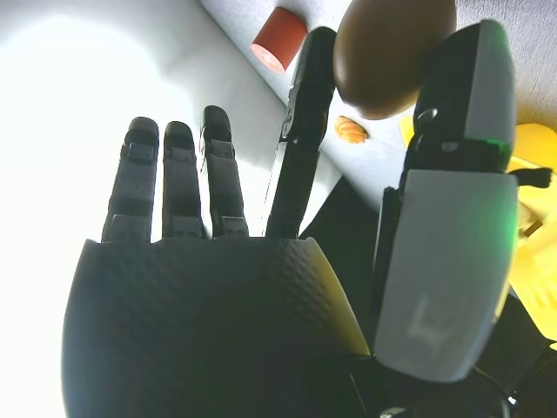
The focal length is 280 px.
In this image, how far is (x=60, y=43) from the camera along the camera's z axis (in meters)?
0.216

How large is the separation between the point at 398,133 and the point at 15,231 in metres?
0.369

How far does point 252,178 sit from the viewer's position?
16.89 inches

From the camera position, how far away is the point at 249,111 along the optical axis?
36.0 centimetres

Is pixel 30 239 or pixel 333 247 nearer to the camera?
pixel 30 239

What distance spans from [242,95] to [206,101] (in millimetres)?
51

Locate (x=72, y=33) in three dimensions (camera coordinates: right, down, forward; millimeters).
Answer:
(-173, -152, 217)

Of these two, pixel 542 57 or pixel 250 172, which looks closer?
pixel 542 57

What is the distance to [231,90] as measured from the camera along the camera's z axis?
0.326m

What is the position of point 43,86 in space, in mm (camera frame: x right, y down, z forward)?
(-200, -109, 220)

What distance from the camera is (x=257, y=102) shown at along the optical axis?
361 millimetres

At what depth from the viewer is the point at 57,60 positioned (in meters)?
0.219

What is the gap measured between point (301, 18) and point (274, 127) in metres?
0.229

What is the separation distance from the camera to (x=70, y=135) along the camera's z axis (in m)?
0.247

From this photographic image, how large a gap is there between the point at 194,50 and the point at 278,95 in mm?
126

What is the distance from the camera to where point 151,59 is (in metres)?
0.259

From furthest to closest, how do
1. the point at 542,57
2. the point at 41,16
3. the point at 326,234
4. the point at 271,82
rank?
the point at 326,234 > the point at 271,82 > the point at 41,16 > the point at 542,57

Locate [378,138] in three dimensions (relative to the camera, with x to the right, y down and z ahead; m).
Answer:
(0.102, -0.083, 0.287)

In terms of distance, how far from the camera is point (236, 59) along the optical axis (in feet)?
1.018

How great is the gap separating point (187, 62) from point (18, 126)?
0.527 ft

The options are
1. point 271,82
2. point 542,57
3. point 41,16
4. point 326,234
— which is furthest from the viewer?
point 326,234

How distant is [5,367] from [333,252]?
646mm

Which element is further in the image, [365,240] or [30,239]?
[365,240]
